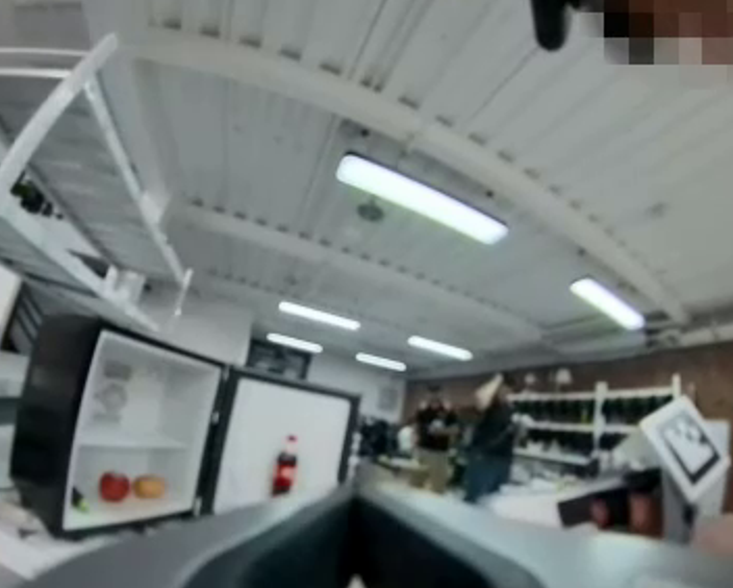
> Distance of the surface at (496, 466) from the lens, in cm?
Looks like 291.8 centimeters.
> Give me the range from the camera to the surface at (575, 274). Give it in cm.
That's 299.0 centimeters.
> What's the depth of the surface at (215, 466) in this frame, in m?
The depth is 0.723 meters.
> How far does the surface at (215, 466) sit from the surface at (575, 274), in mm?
It comes to 3523 millimeters.
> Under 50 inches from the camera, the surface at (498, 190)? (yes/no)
No
